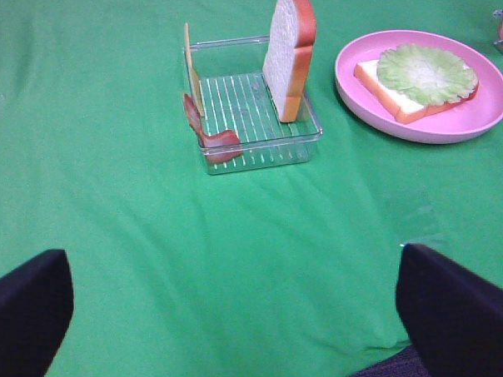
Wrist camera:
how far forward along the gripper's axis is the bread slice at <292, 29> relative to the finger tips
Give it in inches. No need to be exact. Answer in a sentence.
The forward distance from the fingertips along the gripper's axis to the bread slice at <292, 29> is 14 in.
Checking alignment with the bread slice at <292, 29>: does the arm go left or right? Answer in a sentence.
To reach the bread slice at <292, 29>, the hand has to go right.
